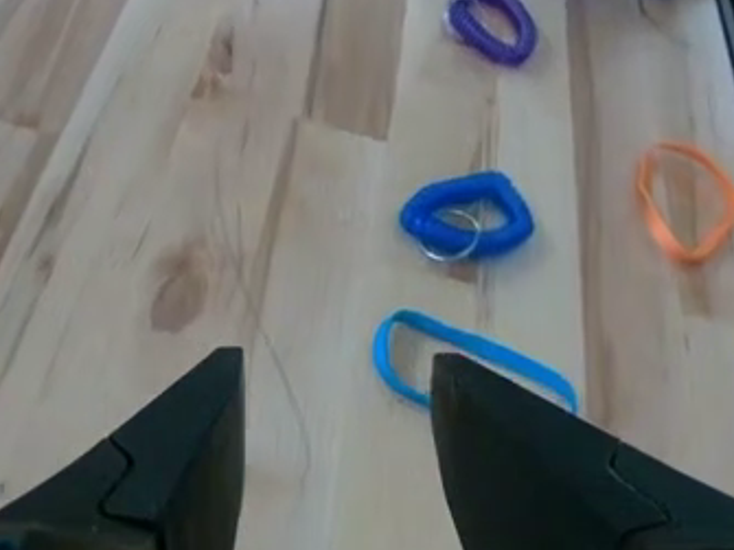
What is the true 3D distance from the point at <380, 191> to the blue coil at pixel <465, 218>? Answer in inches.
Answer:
Roughly 1.5 inches.
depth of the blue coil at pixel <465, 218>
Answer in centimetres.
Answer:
It's roughly 30.6 centimetres from the lens.
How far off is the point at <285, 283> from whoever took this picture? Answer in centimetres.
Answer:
26.8 centimetres from the camera.
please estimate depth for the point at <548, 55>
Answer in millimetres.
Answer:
The depth is 380 millimetres.
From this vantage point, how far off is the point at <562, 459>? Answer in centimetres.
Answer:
Maybe 7.4 centimetres.
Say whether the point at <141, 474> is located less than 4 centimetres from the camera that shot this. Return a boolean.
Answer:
false
